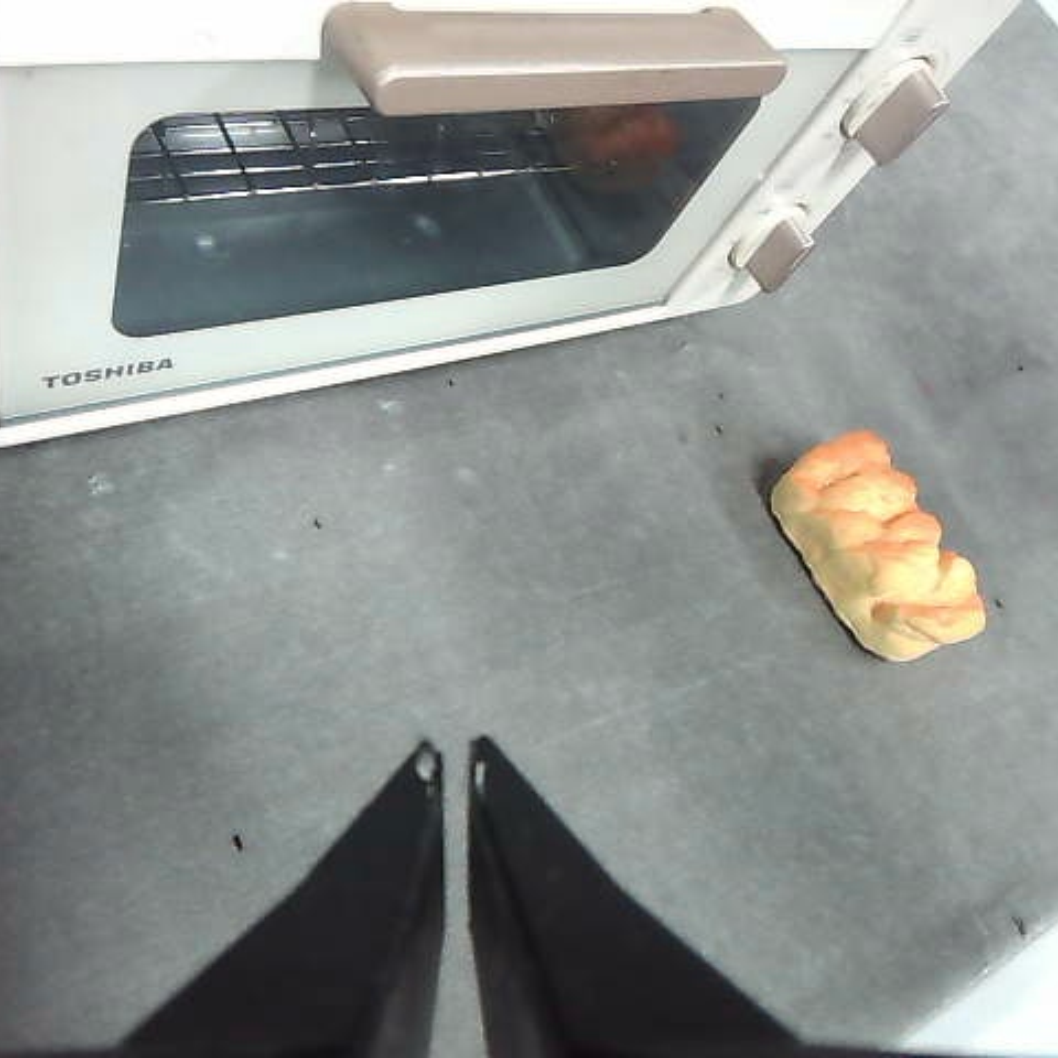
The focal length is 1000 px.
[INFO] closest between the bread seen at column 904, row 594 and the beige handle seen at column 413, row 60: The beige handle
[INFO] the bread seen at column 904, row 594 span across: 6 cm
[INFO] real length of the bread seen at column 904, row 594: 10 cm
